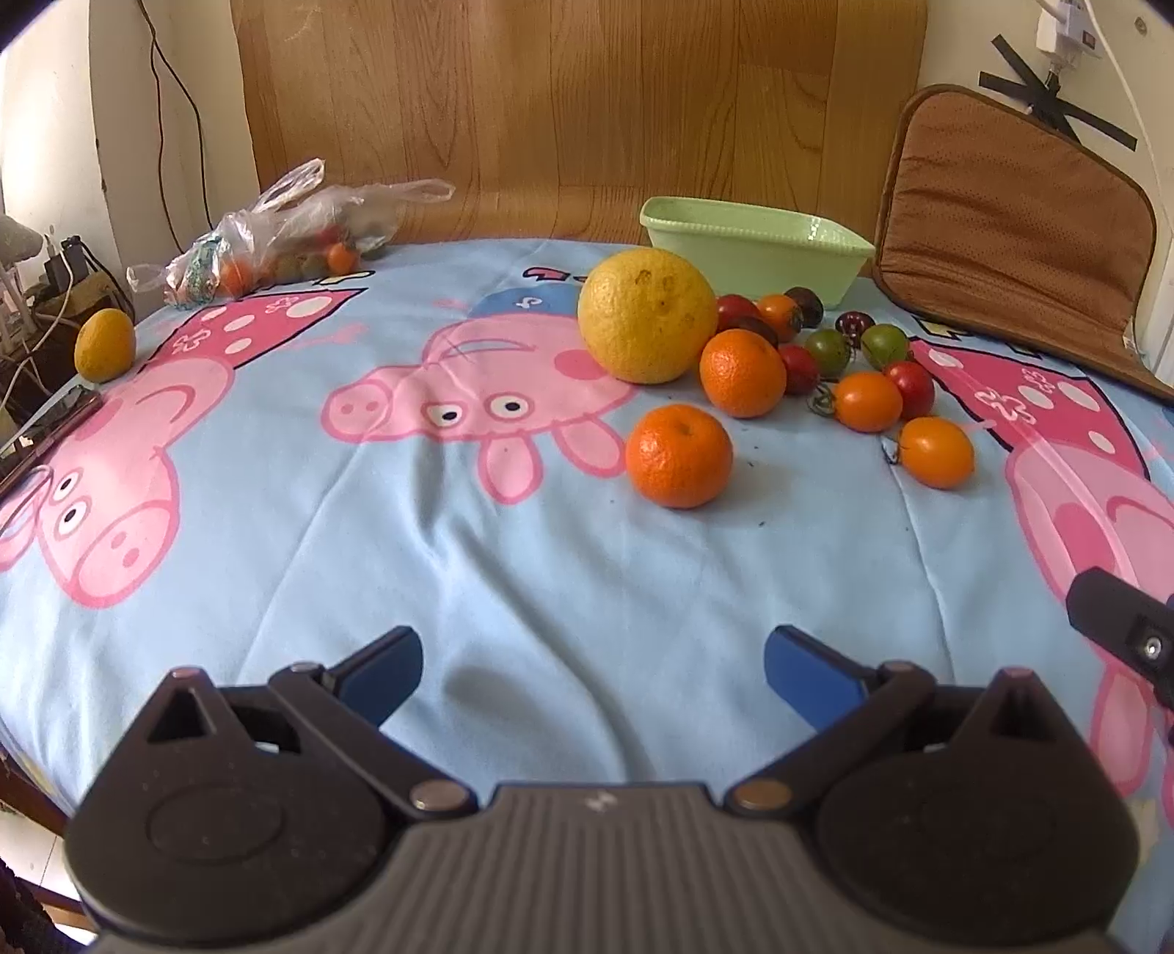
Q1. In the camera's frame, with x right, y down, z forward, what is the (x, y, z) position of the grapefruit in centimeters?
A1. 2.1, -8.2, 22.8

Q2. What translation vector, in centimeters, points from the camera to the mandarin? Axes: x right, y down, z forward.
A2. 2.6, -1.6, 18.2

